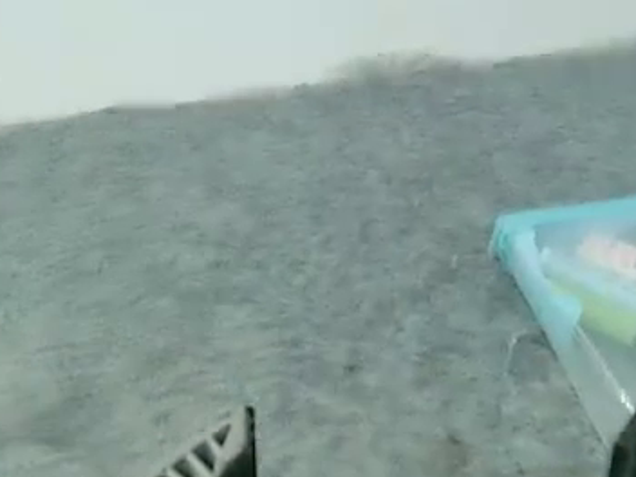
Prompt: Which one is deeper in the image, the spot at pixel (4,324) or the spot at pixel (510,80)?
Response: the spot at pixel (510,80)

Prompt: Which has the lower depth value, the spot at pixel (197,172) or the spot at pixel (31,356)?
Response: the spot at pixel (31,356)

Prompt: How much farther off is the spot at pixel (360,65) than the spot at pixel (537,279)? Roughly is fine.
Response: 0.15 m

